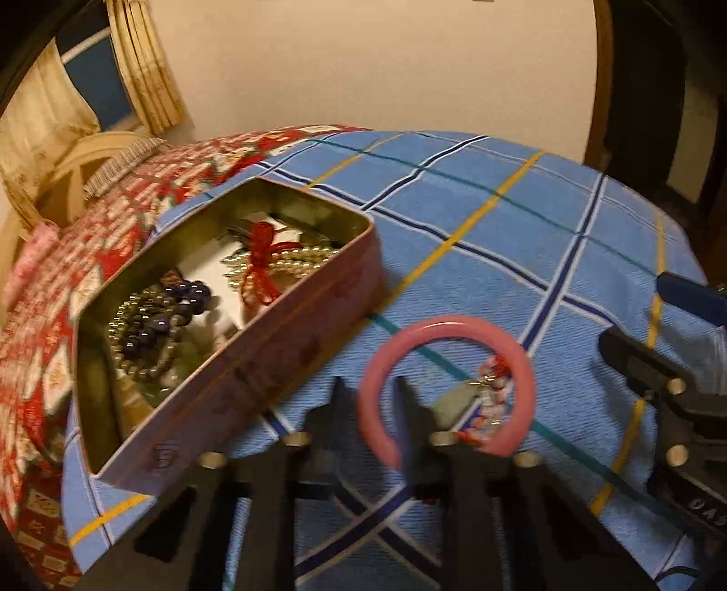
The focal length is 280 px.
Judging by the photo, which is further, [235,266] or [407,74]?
[407,74]

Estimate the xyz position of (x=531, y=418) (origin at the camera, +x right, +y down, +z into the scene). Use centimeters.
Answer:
(7.4, 4.7, 10.2)

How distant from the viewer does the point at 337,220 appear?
0.161m

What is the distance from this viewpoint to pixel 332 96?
1204 millimetres

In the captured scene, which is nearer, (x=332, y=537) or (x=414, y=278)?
(x=332, y=537)

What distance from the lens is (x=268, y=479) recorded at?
60 mm

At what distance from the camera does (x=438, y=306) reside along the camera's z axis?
5.99 inches

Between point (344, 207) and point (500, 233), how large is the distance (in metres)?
0.113

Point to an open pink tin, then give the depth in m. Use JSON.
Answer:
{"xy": [236, 364], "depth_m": 0.105}

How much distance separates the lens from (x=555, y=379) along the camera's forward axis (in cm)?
11.3

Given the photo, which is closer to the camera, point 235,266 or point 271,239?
point 271,239

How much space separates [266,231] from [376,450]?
138 millimetres

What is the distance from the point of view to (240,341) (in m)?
0.102

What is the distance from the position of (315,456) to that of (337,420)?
0.019 meters

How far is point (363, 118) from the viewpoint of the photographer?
123.3 centimetres

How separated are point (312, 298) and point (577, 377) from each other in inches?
5.39

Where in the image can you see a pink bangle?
(448, 387)

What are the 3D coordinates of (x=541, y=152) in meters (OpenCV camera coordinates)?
(0.210, -0.193, 0.244)

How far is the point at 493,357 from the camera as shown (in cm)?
12.9
